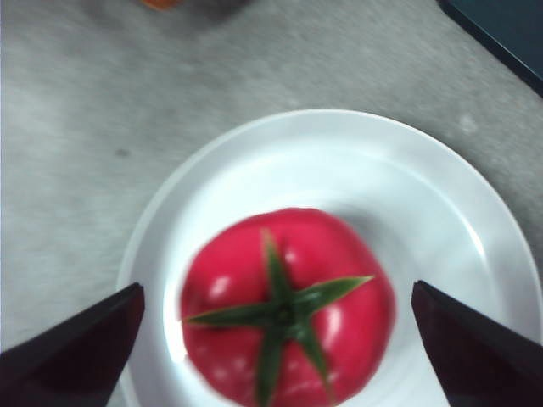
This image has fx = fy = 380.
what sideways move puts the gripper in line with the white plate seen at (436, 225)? right 7.2 cm
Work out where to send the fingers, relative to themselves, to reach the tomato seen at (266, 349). left 0.5 cm / down 1.3 cm / back 1.1 cm
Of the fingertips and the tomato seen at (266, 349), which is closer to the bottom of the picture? the tomato seen at (266, 349)
